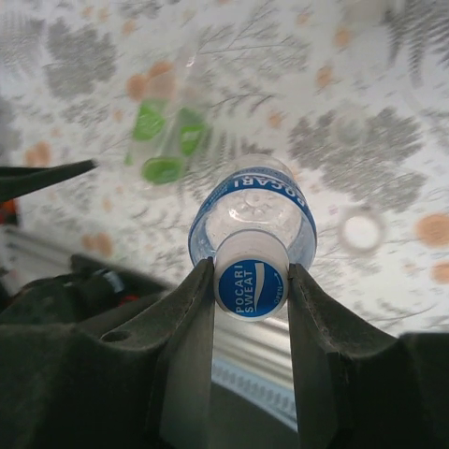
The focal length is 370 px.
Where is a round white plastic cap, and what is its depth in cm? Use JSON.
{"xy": [251, 259], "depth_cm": 13.4}
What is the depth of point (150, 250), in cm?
50.7
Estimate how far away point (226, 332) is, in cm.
47.1
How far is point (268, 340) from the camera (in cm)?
43.9
